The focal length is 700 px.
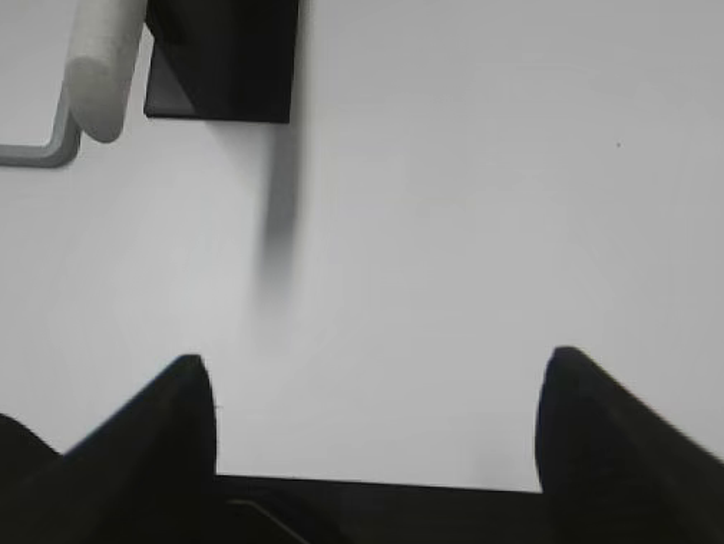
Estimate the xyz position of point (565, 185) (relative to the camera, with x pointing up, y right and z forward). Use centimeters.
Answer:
(4.5, 10.6, 36.4)

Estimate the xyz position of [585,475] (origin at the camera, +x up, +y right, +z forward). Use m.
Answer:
(-0.029, 0.032, 0.099)

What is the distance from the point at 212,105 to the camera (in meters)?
0.372

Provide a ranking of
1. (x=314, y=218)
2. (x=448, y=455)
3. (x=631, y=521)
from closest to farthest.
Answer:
(x=631, y=521) < (x=448, y=455) < (x=314, y=218)

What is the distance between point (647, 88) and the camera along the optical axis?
0.375 metres

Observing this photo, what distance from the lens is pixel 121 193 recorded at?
37.5cm

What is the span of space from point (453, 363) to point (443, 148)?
114 mm

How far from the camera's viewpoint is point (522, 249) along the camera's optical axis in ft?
1.171

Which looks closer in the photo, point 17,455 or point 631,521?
point 631,521

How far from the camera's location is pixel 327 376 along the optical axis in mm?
347

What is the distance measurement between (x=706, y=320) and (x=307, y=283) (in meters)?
0.199

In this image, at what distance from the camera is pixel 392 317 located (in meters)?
0.352

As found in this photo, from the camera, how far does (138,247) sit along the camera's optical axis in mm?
367

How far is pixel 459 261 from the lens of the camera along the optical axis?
35.7cm

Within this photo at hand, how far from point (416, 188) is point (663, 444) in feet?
0.945

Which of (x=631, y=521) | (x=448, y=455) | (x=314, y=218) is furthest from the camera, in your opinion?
(x=314, y=218)

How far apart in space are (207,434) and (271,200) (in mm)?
264

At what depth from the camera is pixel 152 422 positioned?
94mm

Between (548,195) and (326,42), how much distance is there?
14.9 cm

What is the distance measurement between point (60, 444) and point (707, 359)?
0.314m

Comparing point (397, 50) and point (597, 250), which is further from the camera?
point (397, 50)

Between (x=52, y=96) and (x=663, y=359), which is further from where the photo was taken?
(x=52, y=96)

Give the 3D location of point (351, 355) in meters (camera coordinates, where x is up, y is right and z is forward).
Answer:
(-0.041, -0.005, 0.349)
